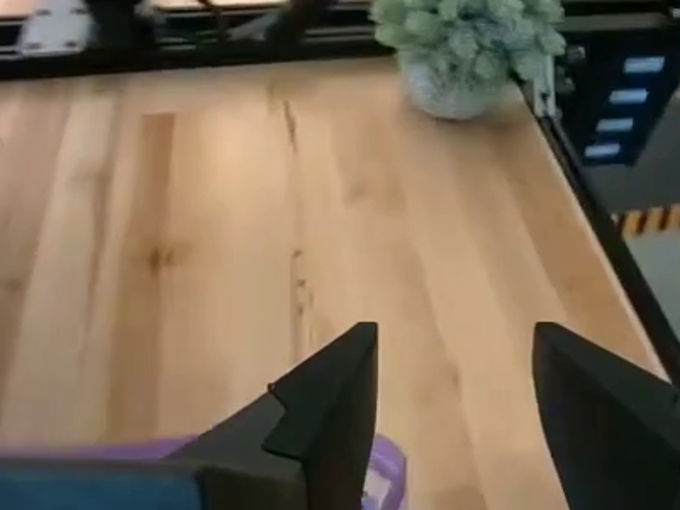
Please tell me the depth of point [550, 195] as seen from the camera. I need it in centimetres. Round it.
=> ~43cm
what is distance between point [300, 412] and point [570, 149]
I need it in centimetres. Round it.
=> ~46cm
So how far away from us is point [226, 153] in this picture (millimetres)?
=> ~466mm
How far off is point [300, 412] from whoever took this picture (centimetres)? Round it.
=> ~7cm
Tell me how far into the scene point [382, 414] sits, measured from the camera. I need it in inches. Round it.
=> ~13in
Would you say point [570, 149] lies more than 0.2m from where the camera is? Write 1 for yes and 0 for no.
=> 1
